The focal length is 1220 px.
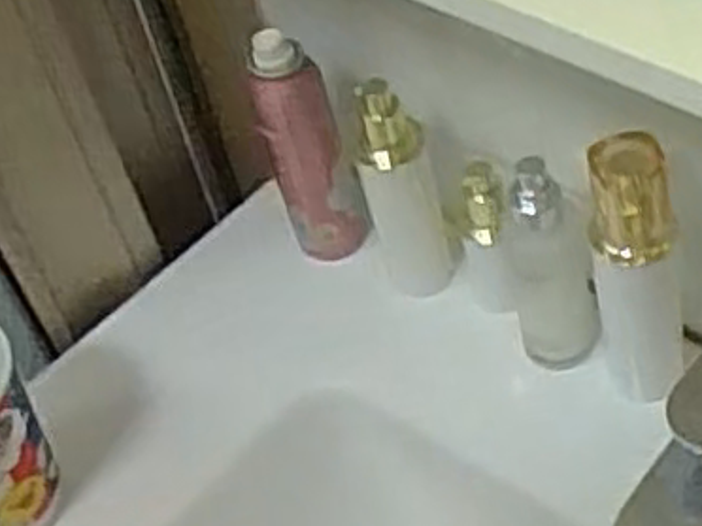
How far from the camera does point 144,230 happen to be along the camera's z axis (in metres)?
0.819

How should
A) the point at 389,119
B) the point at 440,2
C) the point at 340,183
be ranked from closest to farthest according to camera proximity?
1. the point at 440,2
2. the point at 389,119
3. the point at 340,183

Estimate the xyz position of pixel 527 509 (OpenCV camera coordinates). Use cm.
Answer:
(9.9, 13.9, 68.7)

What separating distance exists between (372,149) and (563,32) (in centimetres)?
27.1

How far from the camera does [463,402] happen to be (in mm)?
718

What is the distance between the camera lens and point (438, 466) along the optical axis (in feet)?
2.324

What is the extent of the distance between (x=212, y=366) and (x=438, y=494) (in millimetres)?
162

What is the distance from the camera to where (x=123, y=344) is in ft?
2.589

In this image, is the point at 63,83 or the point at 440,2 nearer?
the point at 440,2

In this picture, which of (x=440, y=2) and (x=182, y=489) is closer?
(x=440, y=2)

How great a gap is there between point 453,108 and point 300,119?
0.296 feet

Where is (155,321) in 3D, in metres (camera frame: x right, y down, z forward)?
(-0.116, 0.035, 0.795)

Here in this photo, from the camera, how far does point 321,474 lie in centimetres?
72.4

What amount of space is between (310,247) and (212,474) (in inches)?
5.98

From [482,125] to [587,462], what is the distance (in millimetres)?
208

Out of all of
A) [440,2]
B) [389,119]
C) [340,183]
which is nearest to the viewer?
[440,2]

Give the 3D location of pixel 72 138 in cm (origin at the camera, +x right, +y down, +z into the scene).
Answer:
(-15.9, -7.4, 76.1)

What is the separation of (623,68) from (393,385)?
1.157 feet

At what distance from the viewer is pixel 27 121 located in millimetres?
733

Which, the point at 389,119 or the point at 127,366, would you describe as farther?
the point at 127,366

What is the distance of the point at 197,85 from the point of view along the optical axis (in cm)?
81.6

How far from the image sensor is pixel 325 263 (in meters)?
0.798

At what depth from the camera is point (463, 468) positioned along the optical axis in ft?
2.310
